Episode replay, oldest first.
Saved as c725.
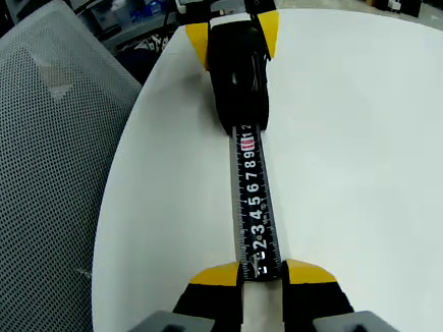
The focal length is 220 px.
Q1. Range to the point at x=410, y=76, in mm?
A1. Approximately 199 millimeters.

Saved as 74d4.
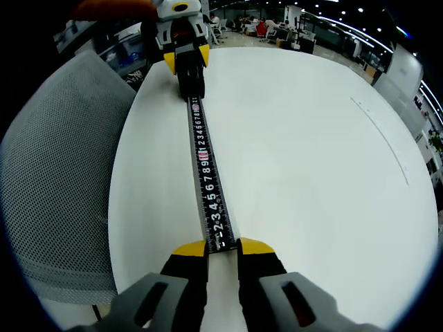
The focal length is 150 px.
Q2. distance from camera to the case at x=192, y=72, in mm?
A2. Approximately 199 millimeters.

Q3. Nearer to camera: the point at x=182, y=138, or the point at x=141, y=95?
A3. The point at x=182, y=138.

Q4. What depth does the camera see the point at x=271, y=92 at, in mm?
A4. Approximately 247 millimeters.

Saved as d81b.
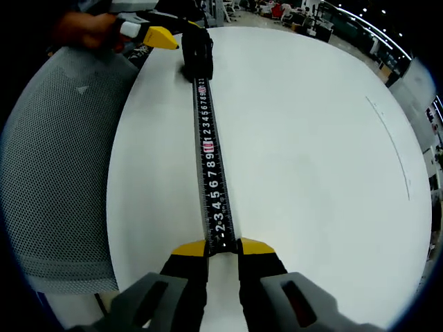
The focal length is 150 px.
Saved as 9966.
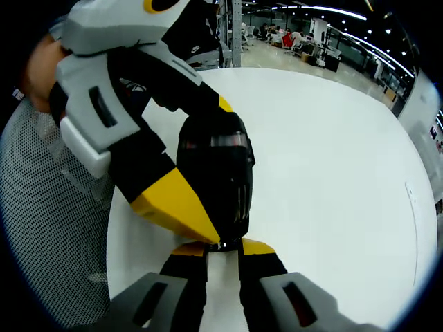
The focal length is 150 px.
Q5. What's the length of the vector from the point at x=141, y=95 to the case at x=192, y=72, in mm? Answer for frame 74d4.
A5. Approximately 171 millimeters.

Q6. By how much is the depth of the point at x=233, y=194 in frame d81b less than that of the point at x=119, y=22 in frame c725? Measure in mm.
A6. 704 millimeters.

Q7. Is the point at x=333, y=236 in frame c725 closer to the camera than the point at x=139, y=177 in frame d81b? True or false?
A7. True.

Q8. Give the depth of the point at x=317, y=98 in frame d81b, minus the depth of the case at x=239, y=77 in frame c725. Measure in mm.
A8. 33 millimeters.

